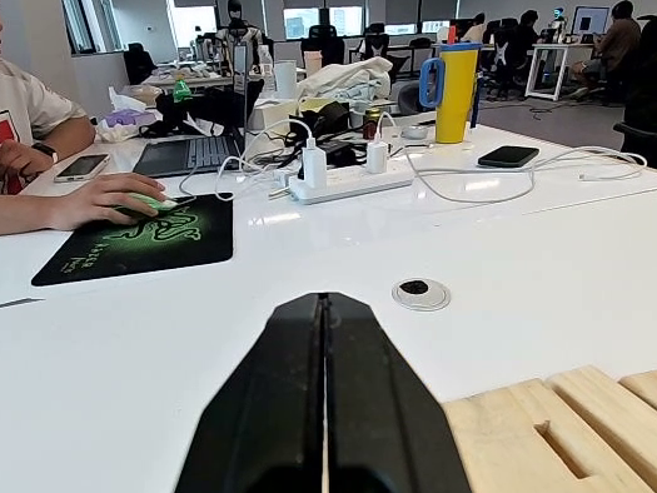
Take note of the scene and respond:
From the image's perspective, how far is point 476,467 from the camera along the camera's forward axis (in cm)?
20.1

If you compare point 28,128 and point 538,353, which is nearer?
point 538,353

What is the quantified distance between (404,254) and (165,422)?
322 millimetres

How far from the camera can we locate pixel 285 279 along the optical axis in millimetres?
433

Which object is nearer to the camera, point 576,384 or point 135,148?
point 576,384

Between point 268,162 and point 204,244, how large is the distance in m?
0.408

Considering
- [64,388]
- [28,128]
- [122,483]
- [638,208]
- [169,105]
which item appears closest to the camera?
[122,483]

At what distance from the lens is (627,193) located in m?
0.611

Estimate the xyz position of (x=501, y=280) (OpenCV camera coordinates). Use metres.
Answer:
(0.185, 0.038, 0.409)

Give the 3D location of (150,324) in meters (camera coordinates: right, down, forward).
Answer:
(-0.177, 0.078, 0.368)

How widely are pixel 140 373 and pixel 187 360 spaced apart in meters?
0.038

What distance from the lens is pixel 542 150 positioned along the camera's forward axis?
2.780 feet

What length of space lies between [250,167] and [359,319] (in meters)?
0.824

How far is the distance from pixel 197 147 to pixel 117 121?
0.408 meters

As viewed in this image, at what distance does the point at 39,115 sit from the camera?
1.026 meters

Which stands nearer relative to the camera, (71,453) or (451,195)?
(71,453)

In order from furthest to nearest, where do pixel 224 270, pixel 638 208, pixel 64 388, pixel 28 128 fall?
pixel 28 128 → pixel 638 208 → pixel 224 270 → pixel 64 388

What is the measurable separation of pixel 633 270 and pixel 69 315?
0.602m

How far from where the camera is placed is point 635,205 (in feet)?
1.868

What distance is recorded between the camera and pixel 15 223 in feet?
1.938

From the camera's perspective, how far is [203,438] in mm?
59

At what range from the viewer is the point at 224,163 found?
0.868 meters

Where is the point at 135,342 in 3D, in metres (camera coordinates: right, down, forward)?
(-0.180, 0.090, 0.345)
